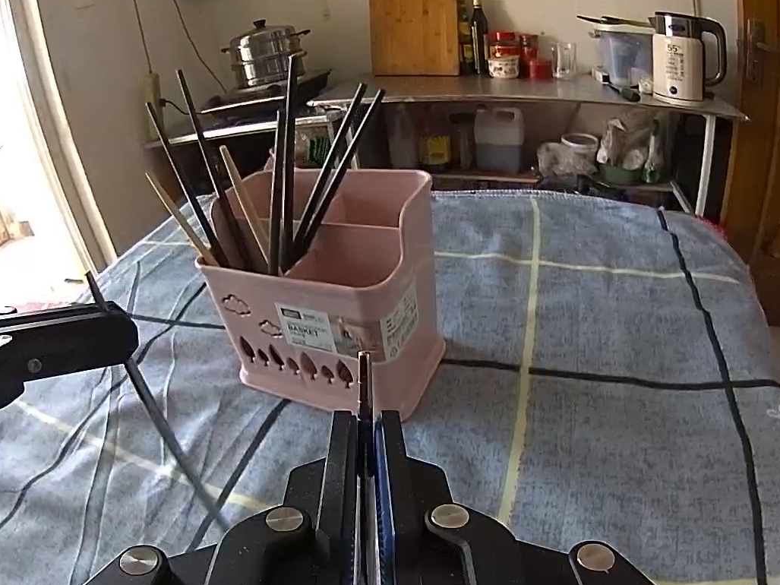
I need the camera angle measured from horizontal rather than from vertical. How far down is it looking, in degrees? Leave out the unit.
34
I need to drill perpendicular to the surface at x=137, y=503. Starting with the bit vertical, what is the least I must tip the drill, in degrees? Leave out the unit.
0
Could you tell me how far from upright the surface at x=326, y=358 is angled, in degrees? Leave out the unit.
4
